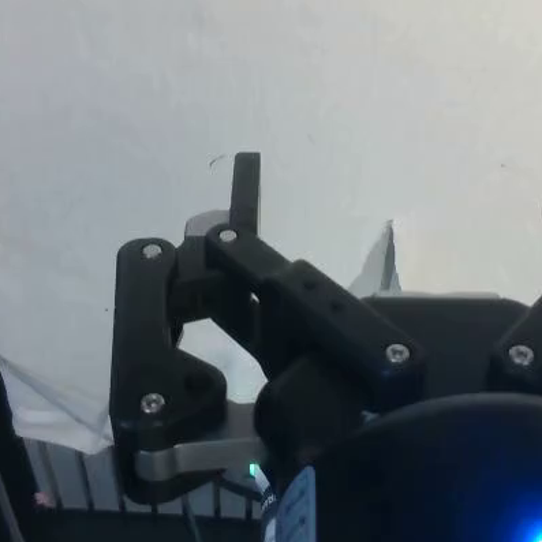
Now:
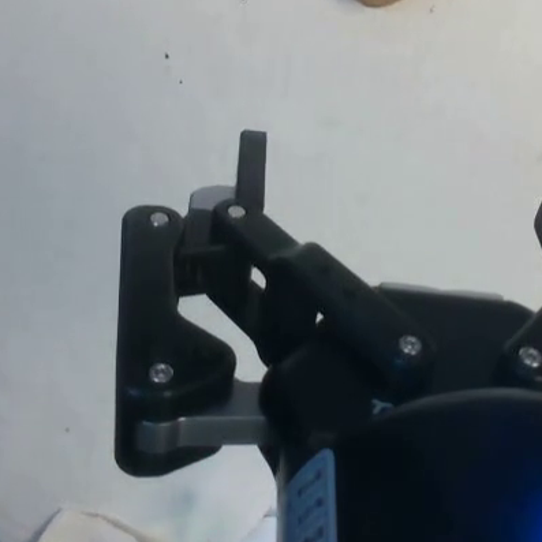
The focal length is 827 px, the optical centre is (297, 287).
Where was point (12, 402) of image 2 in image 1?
[50, 289]
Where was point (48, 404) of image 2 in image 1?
[81, 288]
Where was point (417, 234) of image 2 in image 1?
[373, 77]
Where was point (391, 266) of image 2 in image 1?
[356, 115]
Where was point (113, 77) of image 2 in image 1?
out of view
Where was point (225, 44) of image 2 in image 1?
out of view
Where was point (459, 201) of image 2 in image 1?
[407, 35]
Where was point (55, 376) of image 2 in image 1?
[78, 261]
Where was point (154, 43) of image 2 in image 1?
out of view
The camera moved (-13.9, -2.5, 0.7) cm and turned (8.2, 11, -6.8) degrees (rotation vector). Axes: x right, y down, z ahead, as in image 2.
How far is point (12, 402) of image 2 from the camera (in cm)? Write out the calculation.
Match in image 1: (50, 289)
Lens distortion: small
With the camera's turn undone = (50, 289) rotated by (-8.2, -11, 6.8) degrees = (-144, 371)
Disparity in x = -144 - 12 = -156 px
Pixels from centre = -144 - 297 = -441 px
Depth = (focal length * move right - pixels from centre * move ahead) / disparity = (827 * (-13.9) - (-441) * 0.7) / (-156) = (-11495.3 - (-308.7)) / (-156) = -11186.6 / (-156) = 71.7 cm
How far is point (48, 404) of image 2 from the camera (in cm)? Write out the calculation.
Match in image 1: (81, 288)
Lens distortion: small
With the camera's turn undone = (81, 288) rotated by (-8.2, -11, 6.8) degrees = (-108, 374)
Disparity in x = -108 - 48 = -156 px
Pixels from centre = -108 - 297 = -405 px
Depth = (focal length * move right - pixels from centre * move ahead) / disparity = (827 * (-13.9) - (-405) * 0.7) / (-156) = (-11495.3 - (-283.5)) / (-156) = -11211.8 / (-156) = 71.9 cm
